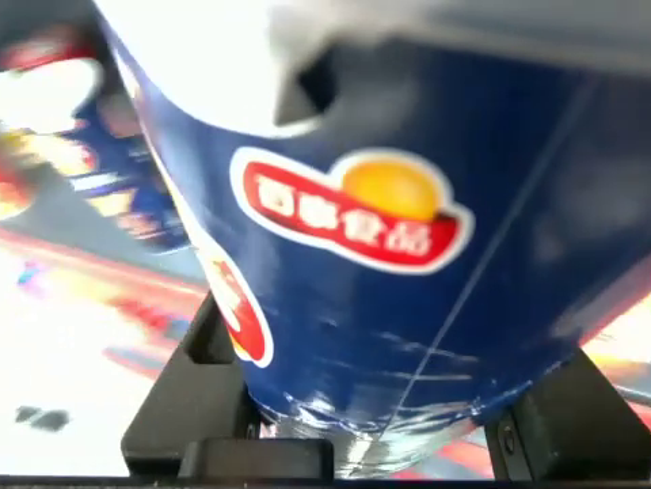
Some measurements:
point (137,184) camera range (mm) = 444
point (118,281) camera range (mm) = 502
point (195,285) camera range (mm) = 475
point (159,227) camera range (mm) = 487
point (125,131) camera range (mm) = 414
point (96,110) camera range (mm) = 384
